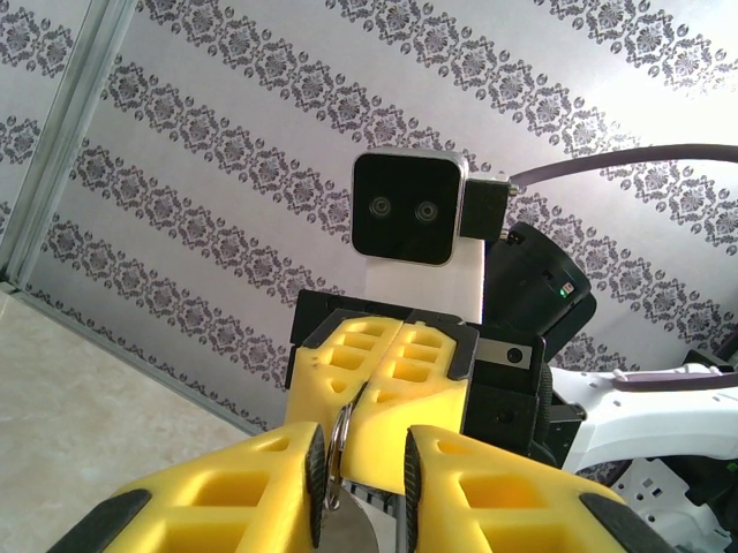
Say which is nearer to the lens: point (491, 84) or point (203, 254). Point (491, 84).
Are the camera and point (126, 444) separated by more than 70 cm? no
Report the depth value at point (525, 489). Roughly 7.0 cm from the viewpoint.
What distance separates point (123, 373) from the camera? Looks like 63.9 cm.
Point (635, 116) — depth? It's roughly 60.7 cm from the lens.
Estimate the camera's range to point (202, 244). 70.6 cm or so.
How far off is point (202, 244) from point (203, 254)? I'd say 1.5 cm.
